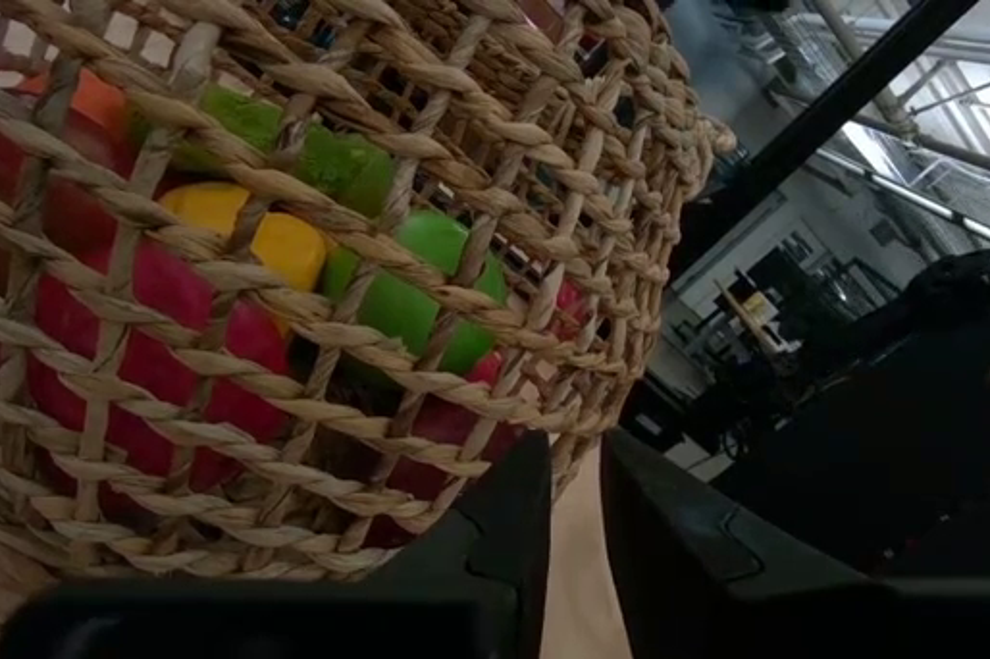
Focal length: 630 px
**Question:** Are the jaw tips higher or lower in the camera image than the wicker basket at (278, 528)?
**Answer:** The jaw tips are higher in the camera image.

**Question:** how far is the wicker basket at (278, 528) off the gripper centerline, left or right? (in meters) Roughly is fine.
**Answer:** That's 0.06 meters left.

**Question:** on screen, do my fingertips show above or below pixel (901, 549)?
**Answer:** In the image, the fingertips are above pixel (901, 549).

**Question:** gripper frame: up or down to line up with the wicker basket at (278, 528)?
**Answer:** It's down.

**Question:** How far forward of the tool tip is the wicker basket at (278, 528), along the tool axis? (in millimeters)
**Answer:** Roughly 11 millimeters ahead of the tips.

